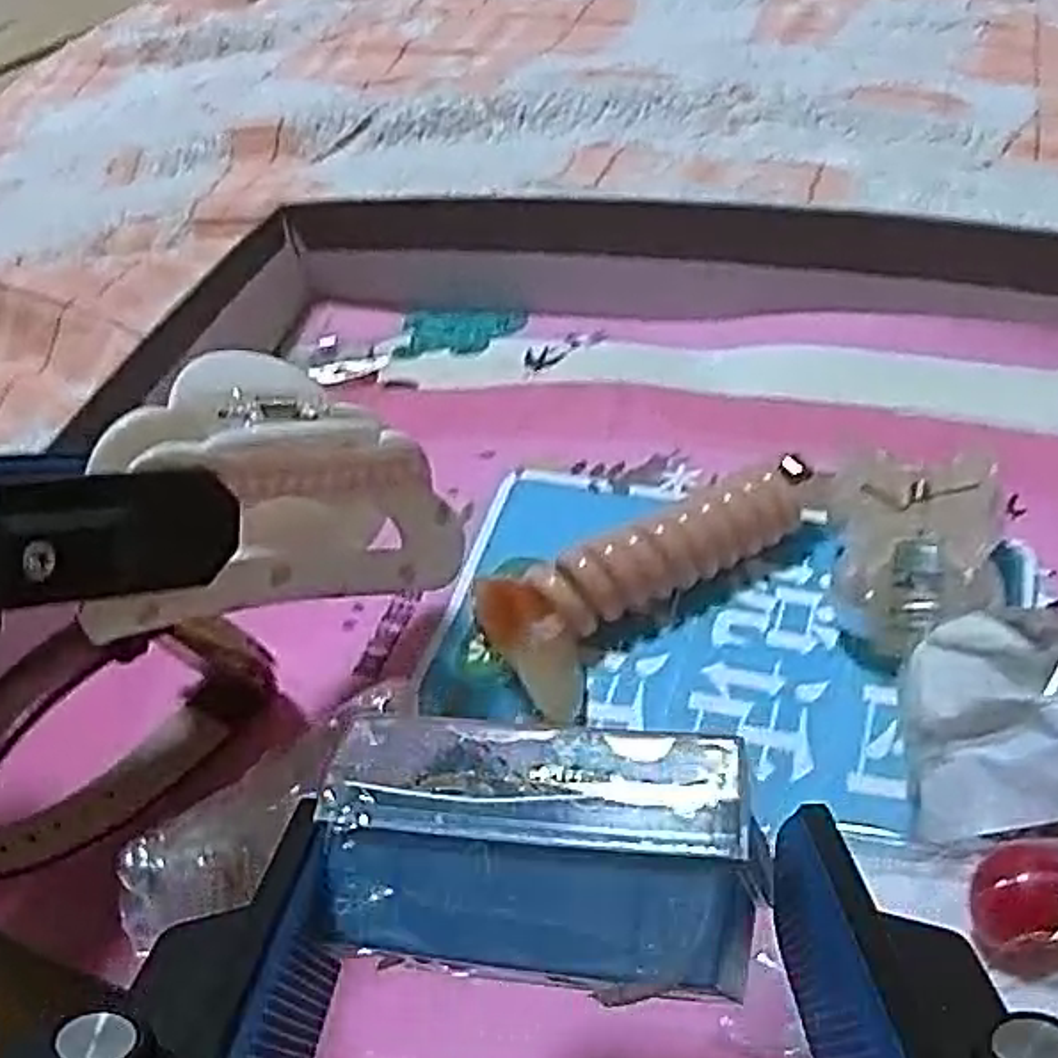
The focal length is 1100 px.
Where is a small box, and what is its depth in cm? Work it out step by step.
Location: (507, 850)
Edges: (530, 974), (546, 729)
Apparent size = √((546 - 530)² + (974 - 729)²) = 246 px
Actual size ≈ 2.4 cm
Depth = focal length × actual size / apparent size = 1100 × 2.4 / 246 = 10.7 cm
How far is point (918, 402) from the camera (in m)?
0.260
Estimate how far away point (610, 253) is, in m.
0.293
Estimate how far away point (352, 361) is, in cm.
30.9
